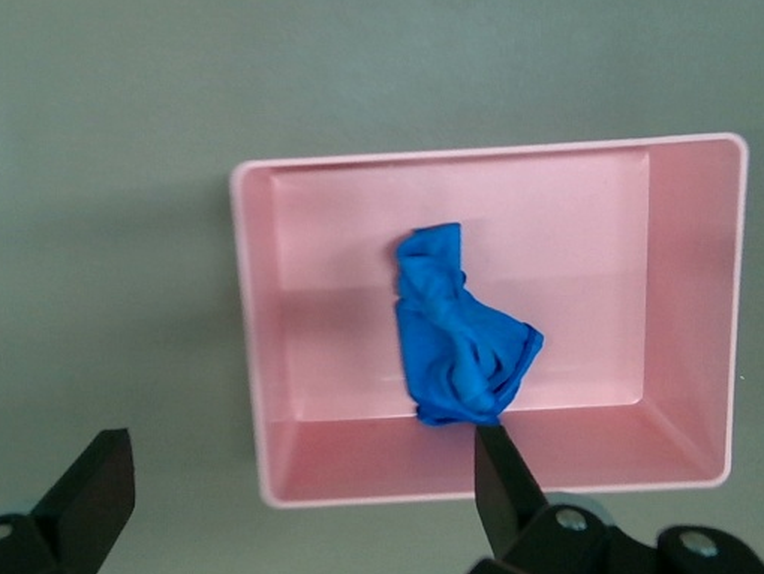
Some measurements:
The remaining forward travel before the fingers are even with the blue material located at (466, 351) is 23 centimetres.
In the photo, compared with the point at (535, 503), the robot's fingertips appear higher.
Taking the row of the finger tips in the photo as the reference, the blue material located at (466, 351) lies above it.
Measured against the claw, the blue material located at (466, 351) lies right.
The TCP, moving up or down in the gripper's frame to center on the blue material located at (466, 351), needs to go 5 centimetres down.
